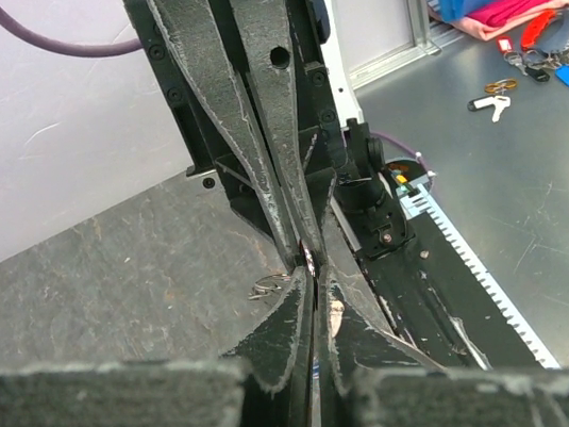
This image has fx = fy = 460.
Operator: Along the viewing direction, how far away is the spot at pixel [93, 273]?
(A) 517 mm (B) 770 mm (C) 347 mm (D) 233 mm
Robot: B
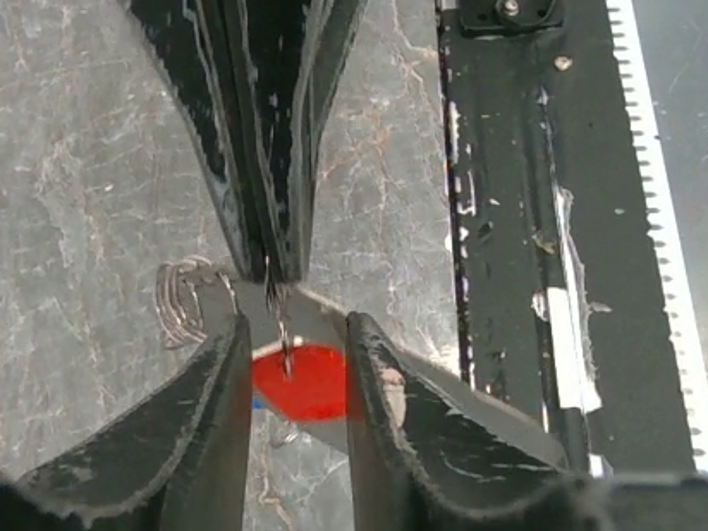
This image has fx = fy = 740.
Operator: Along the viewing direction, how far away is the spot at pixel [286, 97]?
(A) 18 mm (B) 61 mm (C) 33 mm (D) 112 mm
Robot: D
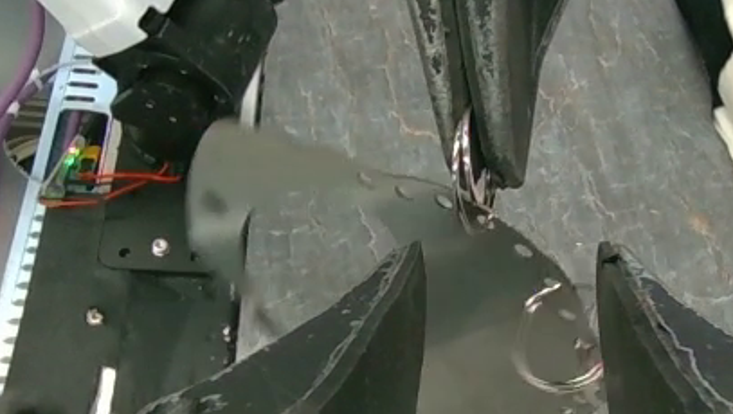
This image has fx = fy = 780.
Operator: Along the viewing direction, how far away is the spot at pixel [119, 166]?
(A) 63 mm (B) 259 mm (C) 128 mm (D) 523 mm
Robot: D
